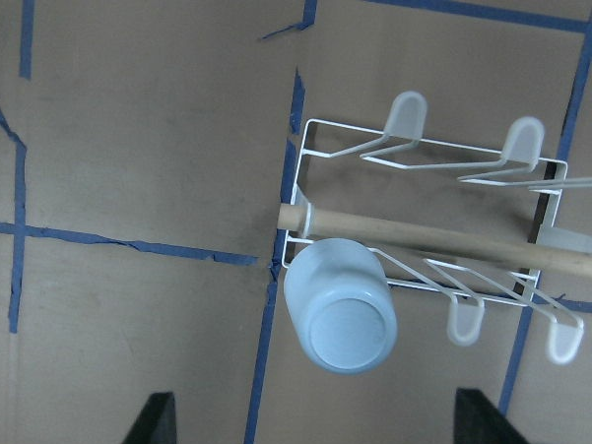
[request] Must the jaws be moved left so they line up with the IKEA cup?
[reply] No
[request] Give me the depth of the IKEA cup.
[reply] Looks like 259 mm.
